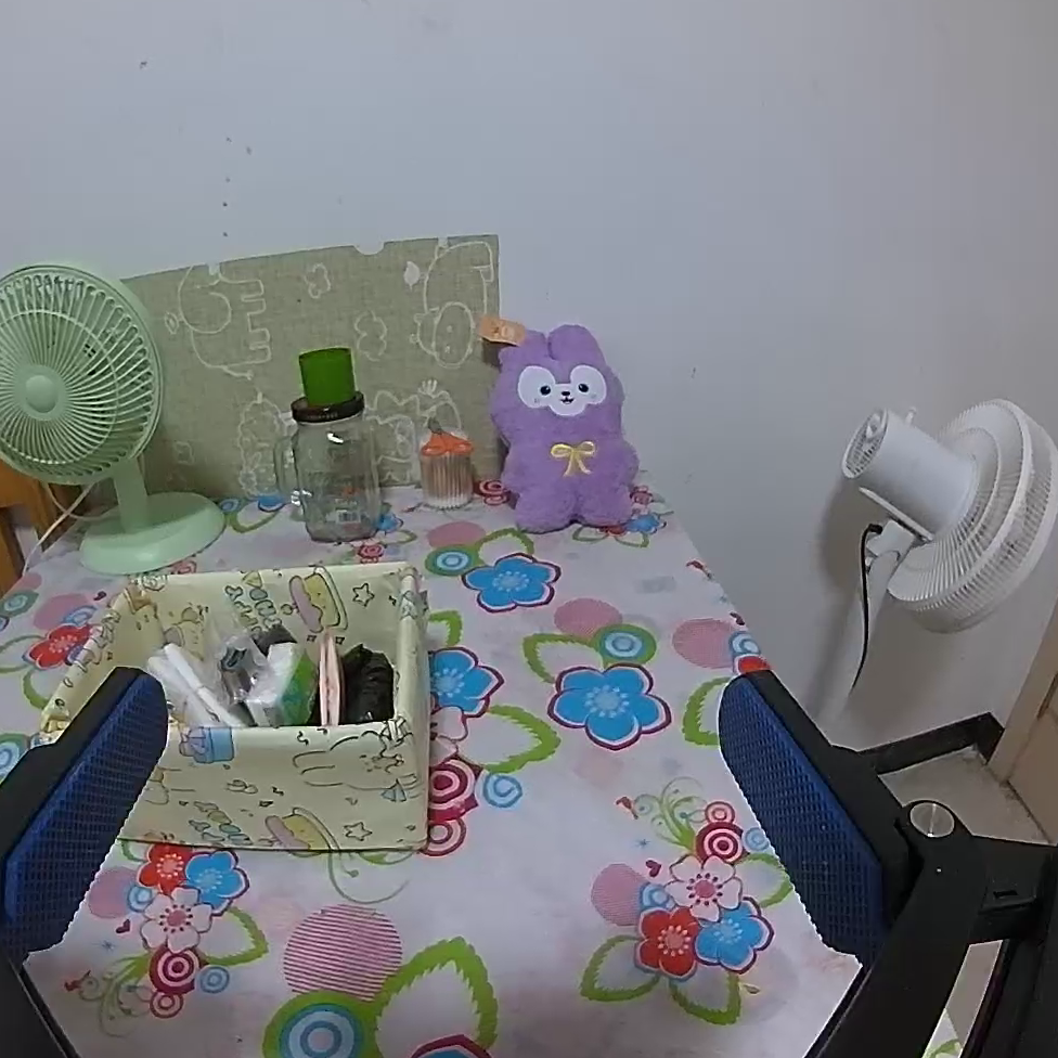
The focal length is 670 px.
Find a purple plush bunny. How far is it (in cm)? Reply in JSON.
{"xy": [565, 431], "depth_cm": 64.9}
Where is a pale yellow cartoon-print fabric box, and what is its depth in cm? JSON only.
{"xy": [272, 784], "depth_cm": 29.6}
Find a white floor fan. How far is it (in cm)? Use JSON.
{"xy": [957, 513], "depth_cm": 59.4}
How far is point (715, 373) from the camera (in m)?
0.750
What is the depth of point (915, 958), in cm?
4.3
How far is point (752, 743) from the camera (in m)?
0.097
